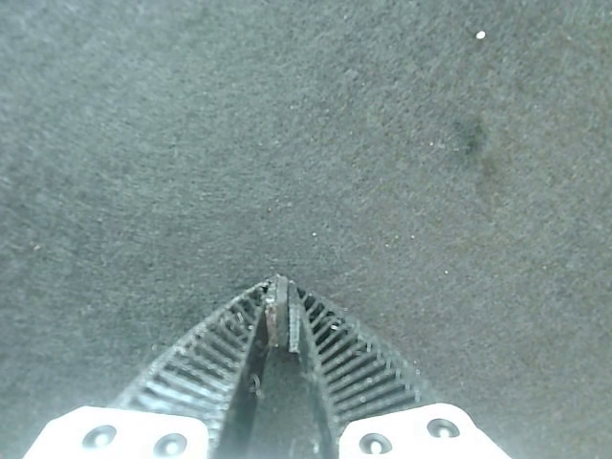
Euclidean distance the surface at (589, 21) to the surface at (32, 241): 0.167 metres
estimated depth of the surface at (338, 266): 0.128 metres
est. distance the surface at (146, 171) to the surface at (338, 266): 0.061 metres
nearer of the surface at (32, 241) and the surface at (155, 396): the surface at (155, 396)
lens-to-surface at (146, 171) distance: 0.123 metres
the surface at (176, 88) camera depth: 0.120 metres
depth at the surface at (589, 21): 0.118 metres
